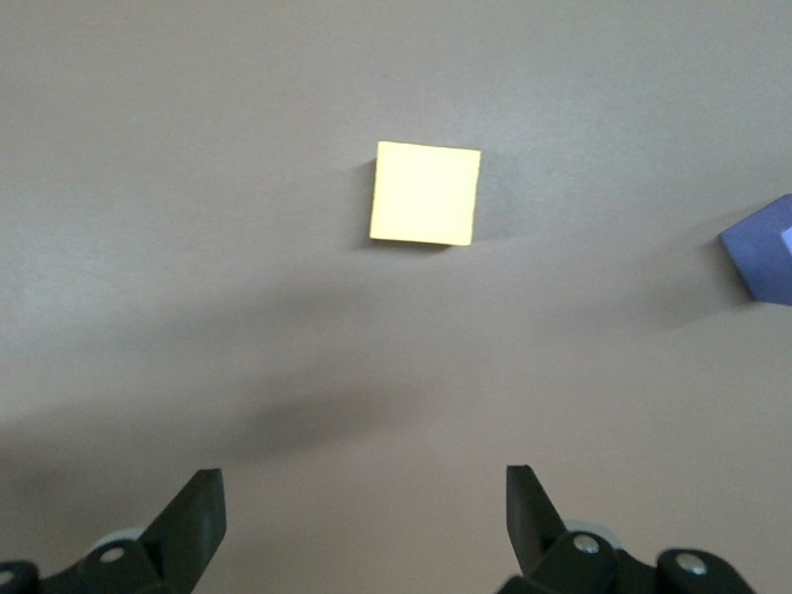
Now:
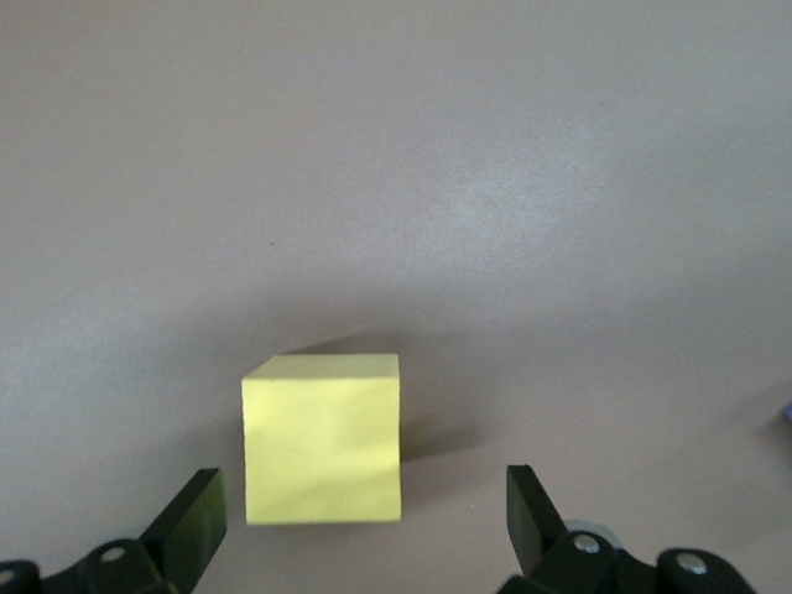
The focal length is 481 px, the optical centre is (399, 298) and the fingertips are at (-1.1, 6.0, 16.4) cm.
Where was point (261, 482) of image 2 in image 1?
[383, 208]
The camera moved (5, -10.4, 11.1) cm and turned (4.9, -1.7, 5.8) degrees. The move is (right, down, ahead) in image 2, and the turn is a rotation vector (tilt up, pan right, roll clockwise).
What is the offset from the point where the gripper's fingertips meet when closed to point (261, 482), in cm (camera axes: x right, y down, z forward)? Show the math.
Match in image 1: (383, 208)
Lens distortion: small
Corrected for the turn = (383, 208) rotated by (-4.9, 1.7, -5.8) degrees = (391, 251)
Disparity in y = 251 − 482 = -231 px
Pixels from centre = 251 − 298 = -47 px
Depth = (focal length × move down − pixels from centre × move ahead) / disparity = (481 × (-10.4) − (-47) × 11.1) / (-231) = (-5002.4 − (-521.7)) / (-231) = -4480.7 / (-231) = 19.4 cm
Right of the camera = (x − centre x) × depth / focal length = (261 − 399) × 19.4 / 481 = -5.6 cm
Down from the camera = (y − centre y) × depth / focal length = (482 − 298) × 19.4 / 481 = 7.4 cm
From the fingertips = (right, down, depth) − fingertips = (-5.6, 7.4, 19.4) − (-1.1, 6.0, 16.4) = (-4.5, 1.4, 3.0) cm
If I closed now, would that point be between the fingertips? no
